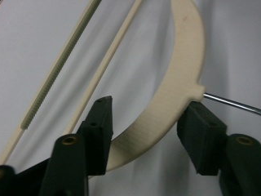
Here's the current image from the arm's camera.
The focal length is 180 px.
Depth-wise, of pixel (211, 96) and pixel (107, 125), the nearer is pixel (107, 125).
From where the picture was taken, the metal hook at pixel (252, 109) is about 10.9cm away.
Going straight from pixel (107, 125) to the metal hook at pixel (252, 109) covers 9.1cm.
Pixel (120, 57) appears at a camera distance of 17.0cm.
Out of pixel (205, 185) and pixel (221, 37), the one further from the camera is pixel (221, 37).
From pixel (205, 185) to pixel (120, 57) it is 12.4cm.
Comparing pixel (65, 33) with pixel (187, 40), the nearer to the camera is pixel (187, 40).
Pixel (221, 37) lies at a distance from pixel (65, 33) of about 18.1cm.
